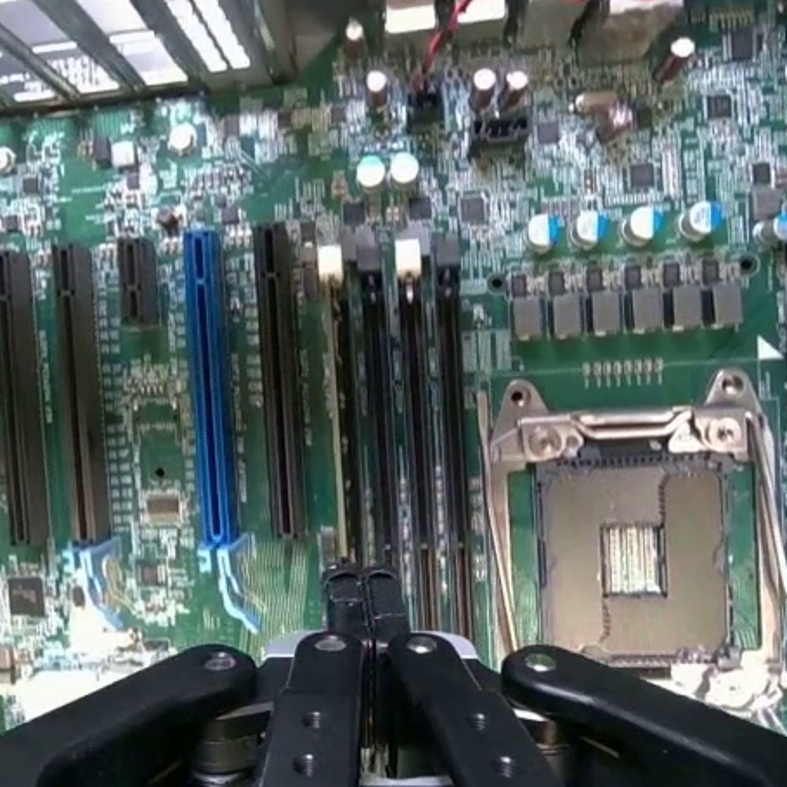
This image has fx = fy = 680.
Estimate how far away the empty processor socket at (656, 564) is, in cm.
18.1
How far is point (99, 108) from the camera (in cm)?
20.6
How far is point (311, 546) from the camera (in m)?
0.20
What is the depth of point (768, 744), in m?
0.08
